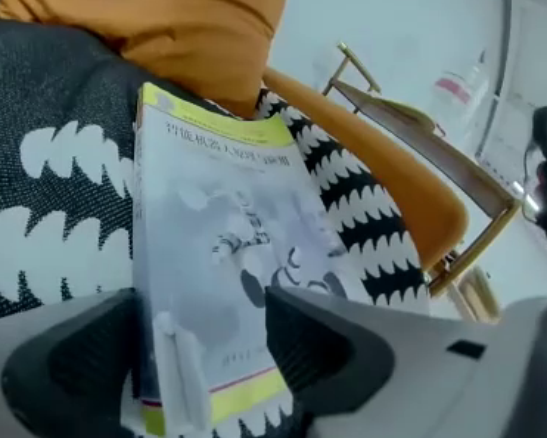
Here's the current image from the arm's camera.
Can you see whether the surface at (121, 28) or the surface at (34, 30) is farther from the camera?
The surface at (121, 28).
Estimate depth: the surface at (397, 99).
1.224 m.
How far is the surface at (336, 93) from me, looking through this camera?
0.891 m.
